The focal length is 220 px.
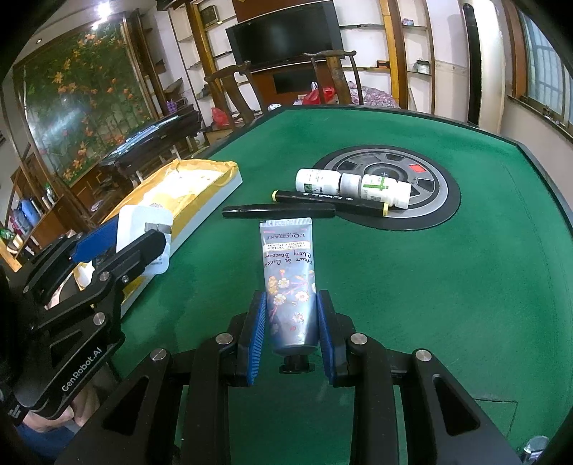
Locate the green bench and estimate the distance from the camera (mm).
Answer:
(465, 268), 164 mm

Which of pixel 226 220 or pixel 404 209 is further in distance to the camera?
pixel 226 220

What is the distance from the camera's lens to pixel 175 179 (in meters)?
0.352

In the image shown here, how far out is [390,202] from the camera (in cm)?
22.5

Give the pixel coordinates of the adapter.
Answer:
(132, 228)

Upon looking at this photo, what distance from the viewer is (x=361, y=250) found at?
0.208 meters

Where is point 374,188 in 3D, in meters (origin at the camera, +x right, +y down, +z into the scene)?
(0.098, -0.060, 0.228)

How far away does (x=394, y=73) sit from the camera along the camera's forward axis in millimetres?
1326

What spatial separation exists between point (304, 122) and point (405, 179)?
0.356 m

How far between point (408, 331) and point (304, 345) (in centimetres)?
10.1

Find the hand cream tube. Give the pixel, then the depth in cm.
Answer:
[290,283], 11.2 cm

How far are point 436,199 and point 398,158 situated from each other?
0.391 feet

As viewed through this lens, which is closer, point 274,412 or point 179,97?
point 274,412

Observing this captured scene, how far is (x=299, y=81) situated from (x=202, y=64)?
1301mm

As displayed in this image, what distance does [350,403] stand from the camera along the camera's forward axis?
0.117 m

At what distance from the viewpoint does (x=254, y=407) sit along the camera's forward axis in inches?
5.01

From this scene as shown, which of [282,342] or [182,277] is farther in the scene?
[182,277]

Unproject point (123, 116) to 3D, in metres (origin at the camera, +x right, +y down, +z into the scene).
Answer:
(-2.100, -1.617, 1.883)

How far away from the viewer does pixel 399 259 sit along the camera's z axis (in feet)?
0.626

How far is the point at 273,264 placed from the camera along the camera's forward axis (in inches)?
4.59
